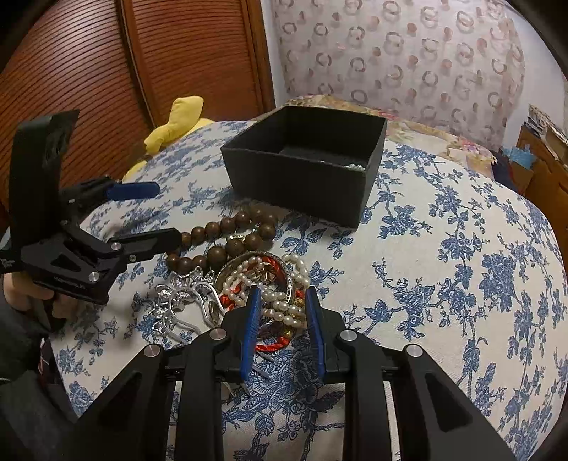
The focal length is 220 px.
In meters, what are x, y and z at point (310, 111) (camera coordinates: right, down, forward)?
(0.033, -0.154, 0.231)

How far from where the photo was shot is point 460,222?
16.2 cm

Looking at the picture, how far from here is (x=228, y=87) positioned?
923 millimetres

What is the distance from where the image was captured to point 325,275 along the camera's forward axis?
0.490ft

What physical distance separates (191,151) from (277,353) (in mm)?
332

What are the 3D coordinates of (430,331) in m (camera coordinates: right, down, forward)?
(0.096, 0.060, 0.109)

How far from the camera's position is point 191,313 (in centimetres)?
14.1

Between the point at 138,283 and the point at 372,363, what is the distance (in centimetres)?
18.9

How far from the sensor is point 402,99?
140.5 cm

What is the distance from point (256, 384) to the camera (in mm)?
107

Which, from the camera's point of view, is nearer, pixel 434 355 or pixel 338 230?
pixel 434 355

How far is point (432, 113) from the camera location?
1.32 metres

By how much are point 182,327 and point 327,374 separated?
11.3 cm

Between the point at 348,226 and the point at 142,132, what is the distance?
0.92 metres

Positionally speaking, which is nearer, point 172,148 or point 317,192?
point 317,192

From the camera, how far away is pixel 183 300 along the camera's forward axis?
14.8 centimetres

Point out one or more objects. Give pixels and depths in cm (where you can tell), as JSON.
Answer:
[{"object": "metal bangle", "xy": [270, 284]}, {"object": "black open box", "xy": [305, 177], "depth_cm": 15.8}, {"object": "yellow plush toy", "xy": [174, 124], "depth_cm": 53.4}, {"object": "brown wooden bead bracelet", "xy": [220, 245]}]

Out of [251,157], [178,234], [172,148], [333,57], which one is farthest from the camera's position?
[333,57]
